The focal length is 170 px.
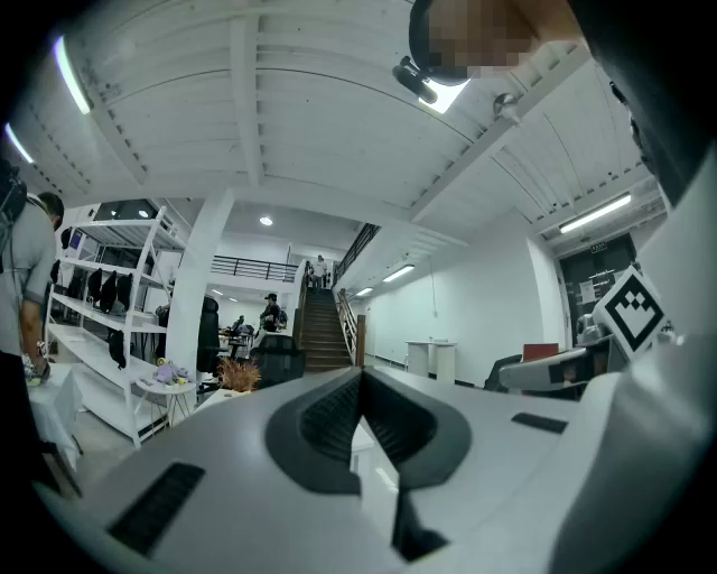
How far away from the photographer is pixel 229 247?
18.765ft

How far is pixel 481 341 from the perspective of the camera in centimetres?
213.9

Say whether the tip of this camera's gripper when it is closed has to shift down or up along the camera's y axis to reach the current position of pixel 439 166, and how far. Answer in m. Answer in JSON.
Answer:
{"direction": "up", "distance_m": 1.274}

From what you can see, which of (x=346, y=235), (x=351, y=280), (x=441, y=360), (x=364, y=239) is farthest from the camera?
(x=346, y=235)

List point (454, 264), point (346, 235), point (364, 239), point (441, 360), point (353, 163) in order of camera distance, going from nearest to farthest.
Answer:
1. point (353, 163)
2. point (441, 360)
3. point (454, 264)
4. point (364, 239)
5. point (346, 235)

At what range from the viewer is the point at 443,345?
7.860 feet

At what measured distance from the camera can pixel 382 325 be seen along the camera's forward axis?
5124 millimetres

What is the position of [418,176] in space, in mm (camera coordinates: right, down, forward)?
(631, -1184, 1583)

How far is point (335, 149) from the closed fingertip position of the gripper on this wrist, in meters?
1.832

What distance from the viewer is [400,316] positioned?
4308 mm

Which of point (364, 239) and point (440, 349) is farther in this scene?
point (364, 239)

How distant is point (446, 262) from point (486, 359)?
5.982ft

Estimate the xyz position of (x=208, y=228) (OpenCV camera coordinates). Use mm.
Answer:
(-1481, -570, 1282)

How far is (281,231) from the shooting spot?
21.144ft

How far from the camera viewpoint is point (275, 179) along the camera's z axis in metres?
1.603

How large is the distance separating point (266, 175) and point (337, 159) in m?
0.854

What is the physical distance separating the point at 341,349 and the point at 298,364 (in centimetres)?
253.8

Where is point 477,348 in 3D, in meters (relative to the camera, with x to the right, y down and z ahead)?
(1.781, 0.940, 2.166)

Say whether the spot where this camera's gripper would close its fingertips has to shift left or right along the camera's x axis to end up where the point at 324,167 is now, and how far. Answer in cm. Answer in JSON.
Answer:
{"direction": "left", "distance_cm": 38.0}

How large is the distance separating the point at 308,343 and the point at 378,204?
3.212 metres

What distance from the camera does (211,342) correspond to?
4.883ft

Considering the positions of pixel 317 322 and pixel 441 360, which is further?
pixel 317 322

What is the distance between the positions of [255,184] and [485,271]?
3.222 meters

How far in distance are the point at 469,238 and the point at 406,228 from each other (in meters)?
1.279

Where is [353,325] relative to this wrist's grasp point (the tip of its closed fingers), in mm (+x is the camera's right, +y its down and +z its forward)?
(-167, 924, 3972)

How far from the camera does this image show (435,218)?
2.214 m

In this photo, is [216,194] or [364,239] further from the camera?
[364,239]
